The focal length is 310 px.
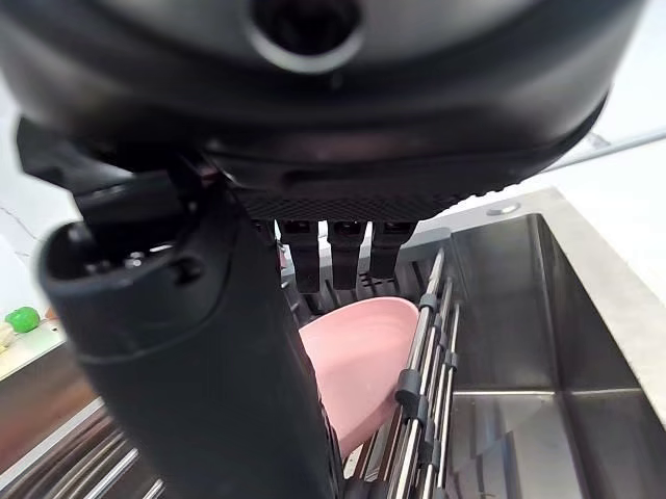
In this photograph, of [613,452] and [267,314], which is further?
[613,452]

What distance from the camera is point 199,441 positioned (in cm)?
6.0

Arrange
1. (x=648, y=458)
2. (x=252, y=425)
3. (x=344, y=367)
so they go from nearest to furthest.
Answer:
(x=252, y=425), (x=648, y=458), (x=344, y=367)

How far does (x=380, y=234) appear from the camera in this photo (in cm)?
14.6

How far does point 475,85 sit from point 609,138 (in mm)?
474

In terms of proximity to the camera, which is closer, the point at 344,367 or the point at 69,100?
the point at 69,100

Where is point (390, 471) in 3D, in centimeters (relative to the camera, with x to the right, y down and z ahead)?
(2.5, 9.1, 13.7)

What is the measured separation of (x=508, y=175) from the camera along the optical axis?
0.06 metres

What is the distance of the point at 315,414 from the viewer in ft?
0.27

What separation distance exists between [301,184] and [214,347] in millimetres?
34

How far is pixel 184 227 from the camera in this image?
52 mm

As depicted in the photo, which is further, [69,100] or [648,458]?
[648,458]

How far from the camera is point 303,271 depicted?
183 millimetres

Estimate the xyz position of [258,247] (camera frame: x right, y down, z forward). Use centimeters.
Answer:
(-1.5, -0.3, 6.3)

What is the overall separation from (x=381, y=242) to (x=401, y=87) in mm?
110

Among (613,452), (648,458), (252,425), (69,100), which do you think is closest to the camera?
(69,100)

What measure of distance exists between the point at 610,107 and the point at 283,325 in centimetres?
48.8

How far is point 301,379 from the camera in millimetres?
75

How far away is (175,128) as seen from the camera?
47mm

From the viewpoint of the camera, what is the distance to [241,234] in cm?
5.9

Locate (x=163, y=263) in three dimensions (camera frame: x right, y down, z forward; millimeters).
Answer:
(-26, 0, 48)

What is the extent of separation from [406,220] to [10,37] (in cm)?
8.7

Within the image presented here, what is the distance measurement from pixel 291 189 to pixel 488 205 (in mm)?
328
